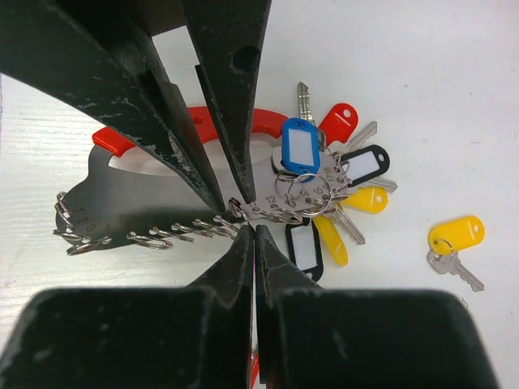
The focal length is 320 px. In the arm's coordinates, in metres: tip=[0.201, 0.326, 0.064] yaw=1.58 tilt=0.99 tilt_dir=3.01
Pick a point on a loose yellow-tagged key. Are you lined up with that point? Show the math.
Loose yellow-tagged key: pixel (454, 235)
Where the gripper would land if lowered vertically: (238, 229)
Error right in the image ≈ 0.157 m
Error up in the image ≈ -0.006 m
Image right, in the arm's axes = (cos(yaw), sin(yaw)) = (cos(1.58), sin(1.58)) = (-0.009, 1.000)
Image up, in the arm's axes = (-sin(yaw), cos(yaw)) = (-1.000, -0.009)
Move = error right · image right + error up · image up = 0.157 · (-0.009, 1.000) + (-0.006) · (-1.000, -0.009) = (0.005, 0.157) m
Target = tip + move = (0.201, 0.326) + (0.005, 0.157) = (0.206, 0.483) m
Length of the move = √(0.005² + 0.157²) = 0.157 m
Lined up (within 0.02 m)? 0.157 ≥ 0.02, so no
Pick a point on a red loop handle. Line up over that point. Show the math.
Red loop handle: pixel (268, 121)
Where the gripper would land if lowered vertically: (238, 229)
Error right in the image ≈ 0.016 m
Error up in the image ≈ 0.067 m
Image right, in the arm's axes = (cos(yaw), sin(yaw)) = (cos(1.58), sin(1.58)) = (-0.009, 1.000)
Image up, in the arm's axes = (-sin(yaw), cos(yaw)) = (-1.000, -0.009)
Move = error right · image right + error up · image up = 0.016 · (-0.009, 1.000) + 0.067 · (-1.000, -0.009) = (-0.067, 0.015) m
Target = tip + move = (0.201, 0.326) + (-0.067, 0.015) = (0.134, 0.341) m
Length of the move = √((-0.067)² + 0.015²) = 0.069 m
Lined up to begin with (within 0.02 m)? 0.069 ≥ 0.02, so no
